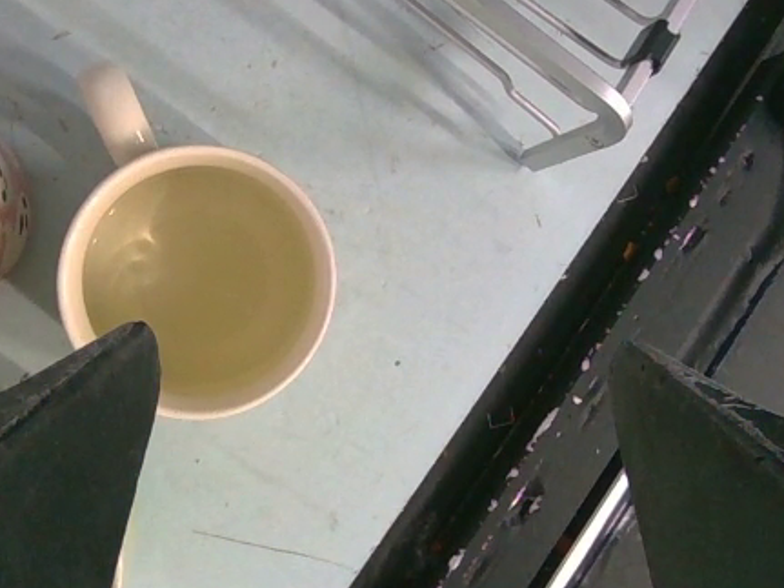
Operator: If this image is rotated 90 degrees clockwise, would the cream cup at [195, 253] end up above or below the gripper?
Robot: Above.
Operator: If this photo were placed immediately to the right of another photo, would the cream cup be closer to the join than to this photo's outer edge?
Robot: Yes.
